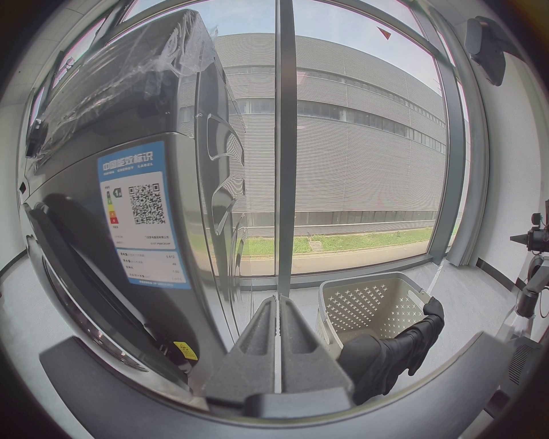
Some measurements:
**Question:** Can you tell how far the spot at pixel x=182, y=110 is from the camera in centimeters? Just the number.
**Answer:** 7.2

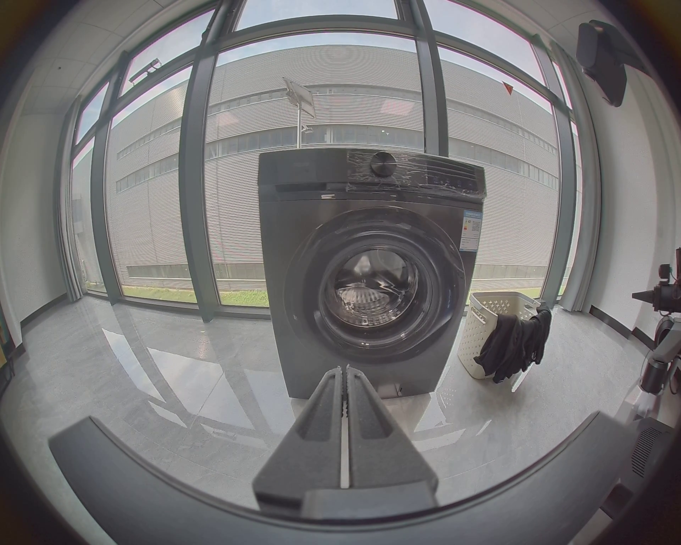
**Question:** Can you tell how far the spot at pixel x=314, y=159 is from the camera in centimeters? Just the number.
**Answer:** 36.9

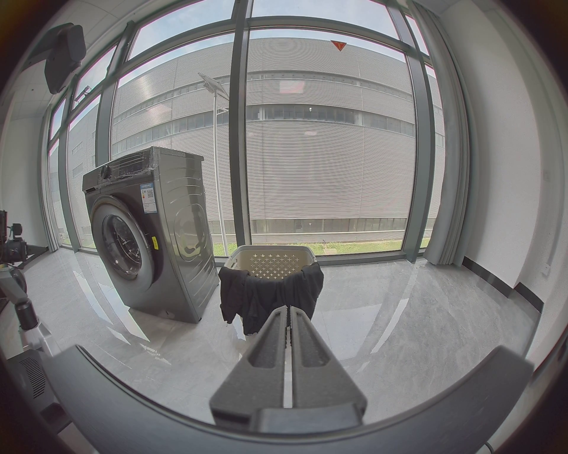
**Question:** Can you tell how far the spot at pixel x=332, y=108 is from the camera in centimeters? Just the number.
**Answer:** 89.2

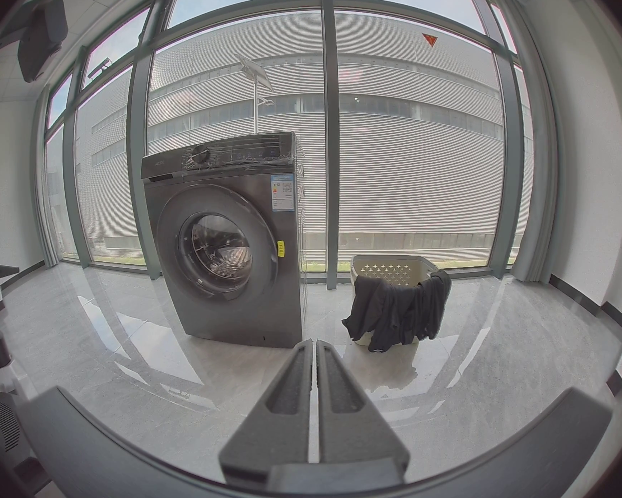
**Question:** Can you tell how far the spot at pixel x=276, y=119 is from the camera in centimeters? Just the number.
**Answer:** 99.6

